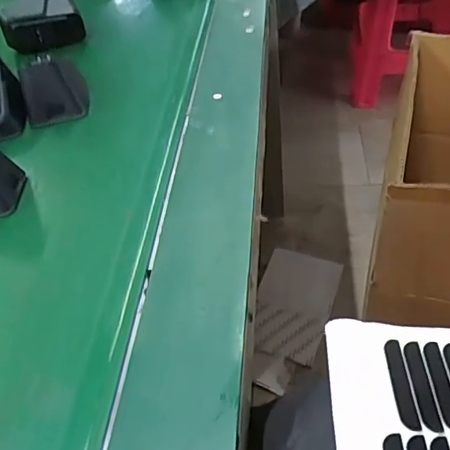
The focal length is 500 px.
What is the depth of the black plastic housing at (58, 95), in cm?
36.5
